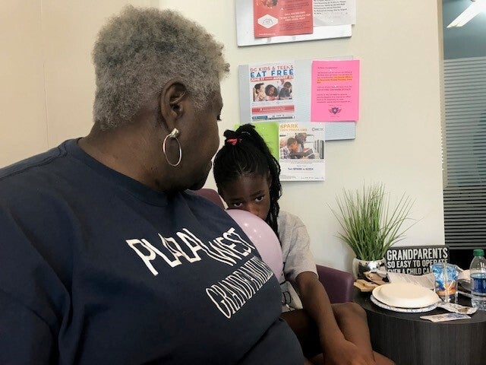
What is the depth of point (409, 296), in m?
1.507
